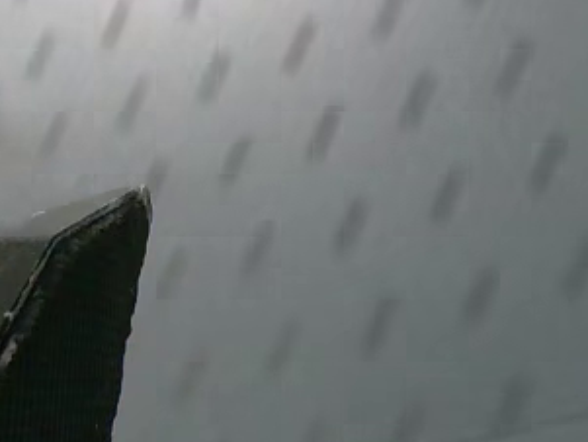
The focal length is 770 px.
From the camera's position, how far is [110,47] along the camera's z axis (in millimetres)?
217

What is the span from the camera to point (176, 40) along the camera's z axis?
0.21 m

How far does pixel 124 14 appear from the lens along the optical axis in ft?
0.71

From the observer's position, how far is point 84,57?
0.22 meters

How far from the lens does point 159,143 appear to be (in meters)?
0.21

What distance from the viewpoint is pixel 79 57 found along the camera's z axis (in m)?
0.22

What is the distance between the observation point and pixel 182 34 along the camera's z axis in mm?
211

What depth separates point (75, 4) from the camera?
22.2 cm
